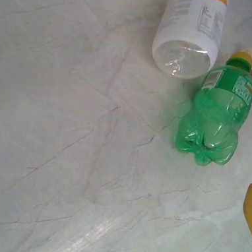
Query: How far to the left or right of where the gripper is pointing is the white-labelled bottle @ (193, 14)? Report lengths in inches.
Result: Something like 3.1 in right.
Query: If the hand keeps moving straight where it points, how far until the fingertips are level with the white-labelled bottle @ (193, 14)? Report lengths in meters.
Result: Close to 0.193 m.
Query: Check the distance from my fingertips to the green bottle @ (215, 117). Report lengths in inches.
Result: I estimate 7.8 in.
